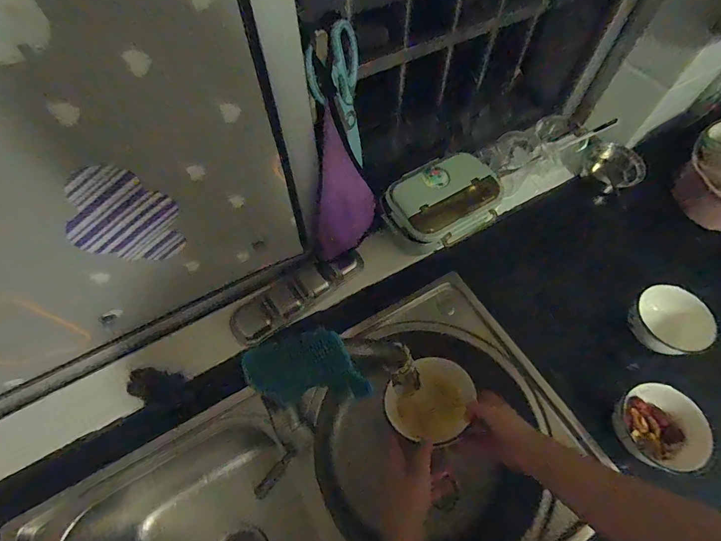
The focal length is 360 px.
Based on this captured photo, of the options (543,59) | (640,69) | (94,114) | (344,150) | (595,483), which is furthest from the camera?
(543,59)

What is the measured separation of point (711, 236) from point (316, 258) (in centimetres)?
81.2

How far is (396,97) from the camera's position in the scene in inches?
28.34

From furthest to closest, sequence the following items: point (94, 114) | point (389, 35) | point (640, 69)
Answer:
point (640, 69), point (389, 35), point (94, 114)

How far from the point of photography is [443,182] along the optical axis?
0.696m

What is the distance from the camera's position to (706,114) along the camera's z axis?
85.1cm

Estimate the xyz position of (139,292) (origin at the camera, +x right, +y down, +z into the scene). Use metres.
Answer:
(-0.335, 0.033, 0.553)

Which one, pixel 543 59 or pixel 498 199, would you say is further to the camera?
pixel 543 59

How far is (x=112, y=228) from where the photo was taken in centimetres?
44.2

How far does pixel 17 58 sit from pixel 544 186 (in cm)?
85.3

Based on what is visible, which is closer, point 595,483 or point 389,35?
point 595,483

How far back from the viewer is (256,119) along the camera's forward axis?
0.410 m

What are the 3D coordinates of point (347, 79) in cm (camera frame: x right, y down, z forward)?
(-1.6, -24.0, 45.8)

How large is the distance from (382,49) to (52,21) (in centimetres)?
51.7

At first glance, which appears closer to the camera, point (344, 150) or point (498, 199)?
point (344, 150)

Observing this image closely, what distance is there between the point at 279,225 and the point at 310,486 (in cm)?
40.1

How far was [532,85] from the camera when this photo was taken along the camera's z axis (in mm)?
909

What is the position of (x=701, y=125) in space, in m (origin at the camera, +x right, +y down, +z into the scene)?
(0.814, -0.346, 0.874)

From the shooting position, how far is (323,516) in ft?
1.704

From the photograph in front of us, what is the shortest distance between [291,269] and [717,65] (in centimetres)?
97.3

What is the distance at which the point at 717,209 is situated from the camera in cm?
71.0

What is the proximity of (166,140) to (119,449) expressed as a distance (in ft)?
1.837

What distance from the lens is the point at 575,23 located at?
2.511 feet
